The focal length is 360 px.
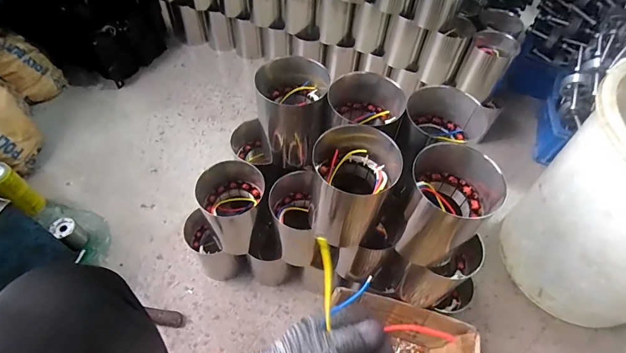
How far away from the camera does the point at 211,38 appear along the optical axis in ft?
4.431

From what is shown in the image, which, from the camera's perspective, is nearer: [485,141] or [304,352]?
[304,352]

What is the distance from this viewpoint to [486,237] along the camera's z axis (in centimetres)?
97.1

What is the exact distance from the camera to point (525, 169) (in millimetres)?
1087

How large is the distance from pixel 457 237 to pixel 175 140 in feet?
2.888

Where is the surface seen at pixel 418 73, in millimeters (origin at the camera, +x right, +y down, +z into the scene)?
(321, -315, 1089)

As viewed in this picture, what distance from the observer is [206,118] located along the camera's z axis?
1.155 metres

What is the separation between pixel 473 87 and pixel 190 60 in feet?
3.206

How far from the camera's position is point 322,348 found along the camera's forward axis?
12.07 inches

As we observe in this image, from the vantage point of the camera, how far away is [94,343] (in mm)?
378

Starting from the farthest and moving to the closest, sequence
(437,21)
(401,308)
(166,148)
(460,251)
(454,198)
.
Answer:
(166,148), (437,21), (401,308), (460,251), (454,198)

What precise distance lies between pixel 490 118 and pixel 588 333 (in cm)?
60.6

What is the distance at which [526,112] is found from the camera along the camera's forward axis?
120.0cm

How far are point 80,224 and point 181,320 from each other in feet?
1.132

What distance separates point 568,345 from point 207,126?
44.11 inches

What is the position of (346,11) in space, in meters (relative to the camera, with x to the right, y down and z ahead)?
(0.102, -0.503, 1.089)

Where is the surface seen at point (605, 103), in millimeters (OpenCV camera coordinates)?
(469, -117, 572)

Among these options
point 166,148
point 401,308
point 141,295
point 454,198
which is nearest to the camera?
point 454,198

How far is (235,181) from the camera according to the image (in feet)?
2.359

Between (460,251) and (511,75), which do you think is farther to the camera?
(511,75)

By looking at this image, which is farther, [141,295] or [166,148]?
[166,148]

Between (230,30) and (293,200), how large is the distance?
0.862 m

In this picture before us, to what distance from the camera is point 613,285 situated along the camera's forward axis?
0.653 metres
